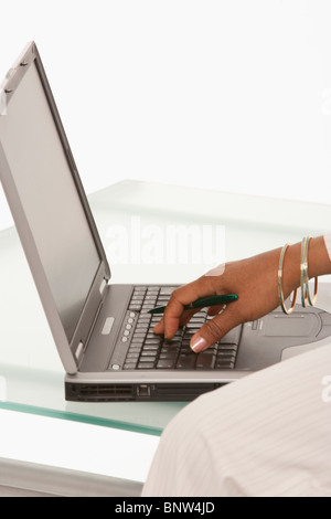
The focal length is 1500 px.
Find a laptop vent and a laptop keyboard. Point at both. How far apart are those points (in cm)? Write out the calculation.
Laptop vent: at (99, 392), depth ~ 135.7 cm
Laptop keyboard: at (174, 347), depth ~ 141.7 cm
Difference in the image plane ~ 7.8 cm
Depth difference = 141.7 - 135.7 = 6.0 cm
Total distance = sqrt(difference in the image plane**2 + depth difference**2) = sqrt(7.8**2 + 6.0**2) = 9.8 cm
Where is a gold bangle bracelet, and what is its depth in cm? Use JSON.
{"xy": [279, 284], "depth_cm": 144.2}
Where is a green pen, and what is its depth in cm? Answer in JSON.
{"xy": [201, 303], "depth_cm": 143.8}
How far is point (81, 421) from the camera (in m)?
1.338
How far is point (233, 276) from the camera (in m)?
1.453
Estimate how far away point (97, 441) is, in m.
1.370
